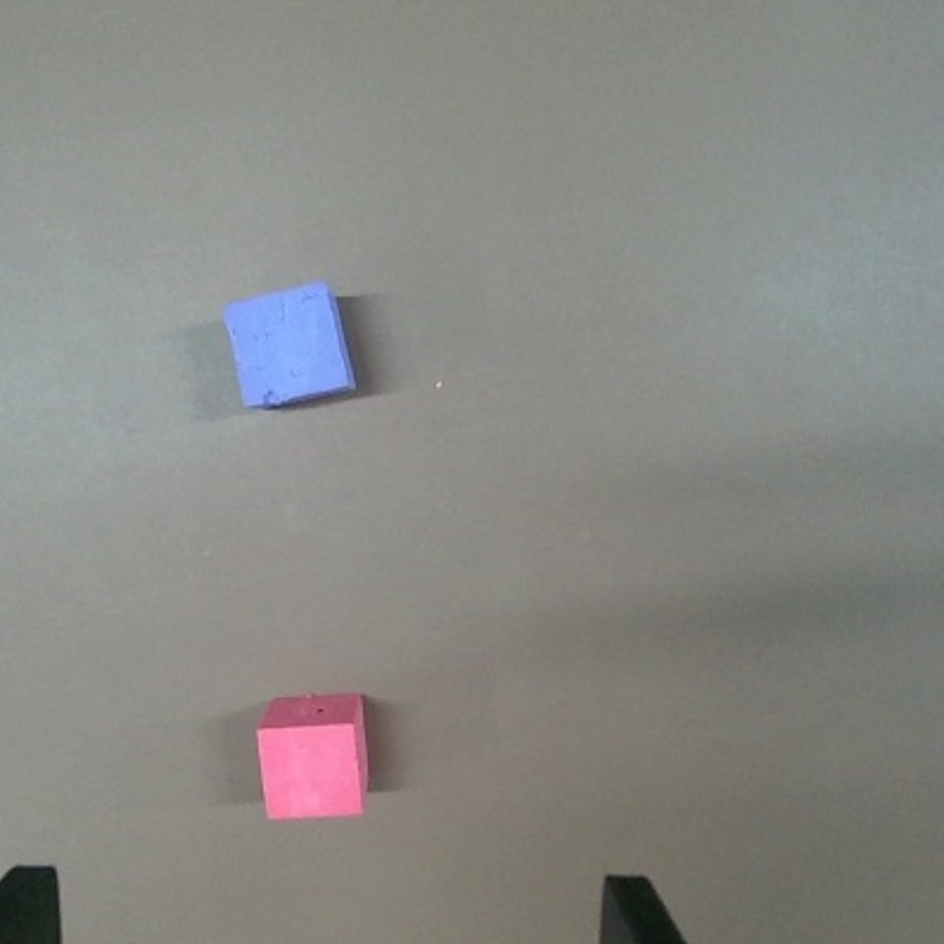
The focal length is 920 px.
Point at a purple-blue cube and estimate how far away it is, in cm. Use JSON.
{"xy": [283, 333], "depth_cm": 51.6}
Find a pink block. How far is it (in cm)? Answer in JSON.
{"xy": [311, 736], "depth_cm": 55.6}
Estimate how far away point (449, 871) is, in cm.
62.9
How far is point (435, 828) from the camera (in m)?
0.62
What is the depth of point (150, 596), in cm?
60.2
